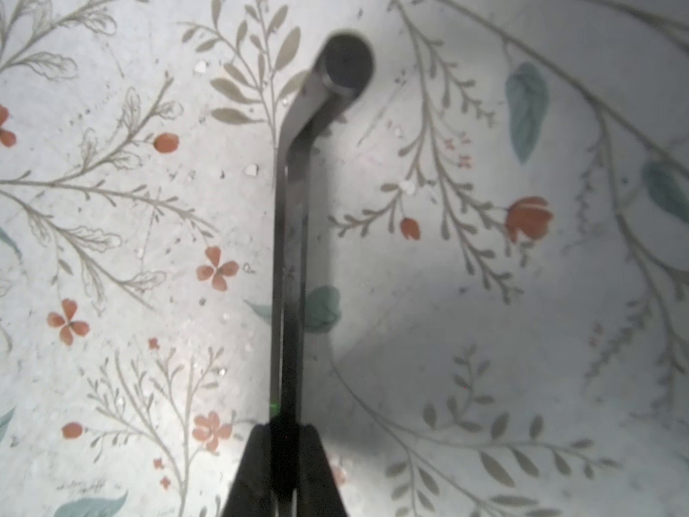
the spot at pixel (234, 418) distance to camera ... 4.0 in
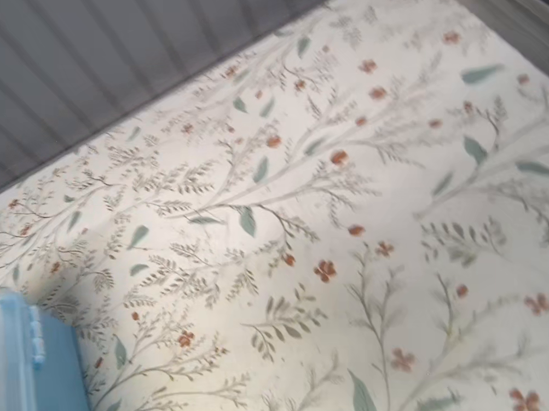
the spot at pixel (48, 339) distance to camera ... 11.5 in
